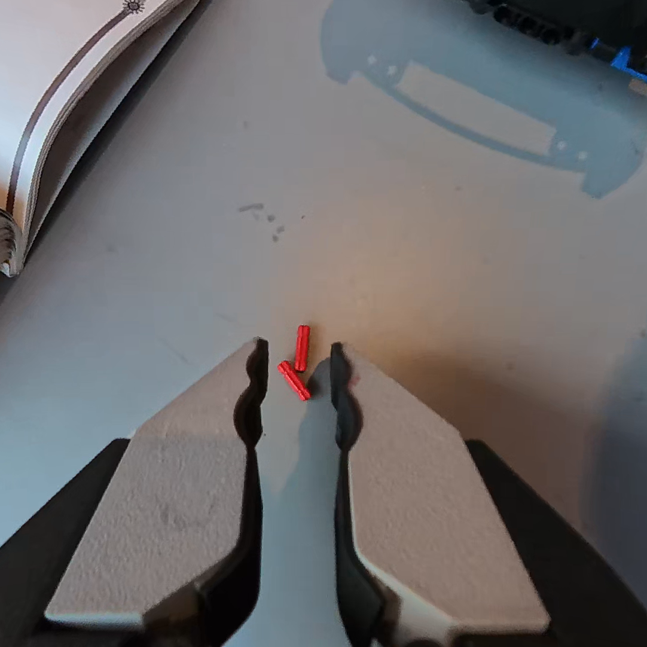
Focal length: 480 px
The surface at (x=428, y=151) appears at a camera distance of 183 mm.
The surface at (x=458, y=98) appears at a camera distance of 187 mm.
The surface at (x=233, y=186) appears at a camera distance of 176 mm.
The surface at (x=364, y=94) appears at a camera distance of 185 mm.
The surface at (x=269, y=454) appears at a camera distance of 161 mm.
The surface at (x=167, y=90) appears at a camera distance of 180 mm.
